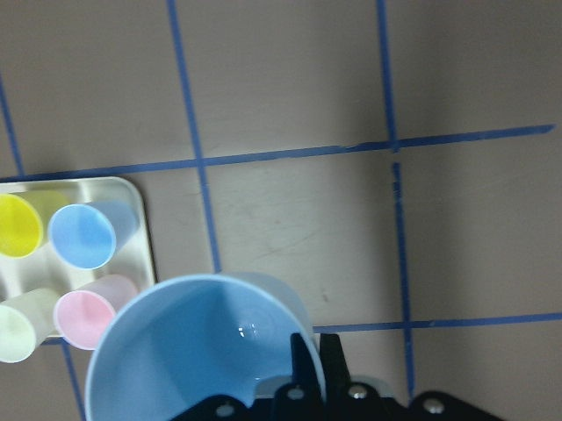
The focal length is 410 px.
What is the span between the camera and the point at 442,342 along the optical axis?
1.782 ft

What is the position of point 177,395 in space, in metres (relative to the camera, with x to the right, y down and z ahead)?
(-0.046, 0.080, 0.179)

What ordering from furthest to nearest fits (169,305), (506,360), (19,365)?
(19,365)
(506,360)
(169,305)

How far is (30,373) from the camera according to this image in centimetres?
58.1

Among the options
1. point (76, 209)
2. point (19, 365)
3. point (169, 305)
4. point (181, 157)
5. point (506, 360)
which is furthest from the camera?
point (19, 365)

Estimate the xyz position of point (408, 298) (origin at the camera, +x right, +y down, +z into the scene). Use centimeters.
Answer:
(16.4, 11.3, 53.3)

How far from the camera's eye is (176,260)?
540 millimetres

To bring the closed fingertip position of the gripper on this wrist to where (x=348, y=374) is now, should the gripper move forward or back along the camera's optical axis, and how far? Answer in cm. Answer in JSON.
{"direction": "back", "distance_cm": 3.5}

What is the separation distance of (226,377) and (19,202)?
0.395 metres

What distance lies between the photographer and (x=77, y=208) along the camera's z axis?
1.536 feet

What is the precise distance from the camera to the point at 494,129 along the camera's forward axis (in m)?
0.487

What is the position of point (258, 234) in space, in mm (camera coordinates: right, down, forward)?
(-32, 29, 526)

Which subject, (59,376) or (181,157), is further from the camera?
(59,376)

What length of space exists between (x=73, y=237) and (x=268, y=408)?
0.423 m

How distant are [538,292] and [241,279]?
0.512 meters

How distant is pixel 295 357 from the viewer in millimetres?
138

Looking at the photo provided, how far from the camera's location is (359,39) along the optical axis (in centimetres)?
47.4

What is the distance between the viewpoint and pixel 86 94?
50.0cm

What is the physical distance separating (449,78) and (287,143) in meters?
0.204

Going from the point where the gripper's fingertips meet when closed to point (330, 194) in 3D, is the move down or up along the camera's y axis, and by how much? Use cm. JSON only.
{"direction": "up", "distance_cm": 8.0}

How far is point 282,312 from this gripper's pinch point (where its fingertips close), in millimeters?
35

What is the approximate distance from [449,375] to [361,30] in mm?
461

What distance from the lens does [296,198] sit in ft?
1.688

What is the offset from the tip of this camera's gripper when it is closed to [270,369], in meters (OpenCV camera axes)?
(-0.019, 0.022, 0.045)

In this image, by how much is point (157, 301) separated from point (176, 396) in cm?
4.6

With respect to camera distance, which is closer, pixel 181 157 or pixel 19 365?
pixel 181 157

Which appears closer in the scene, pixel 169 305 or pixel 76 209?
pixel 169 305
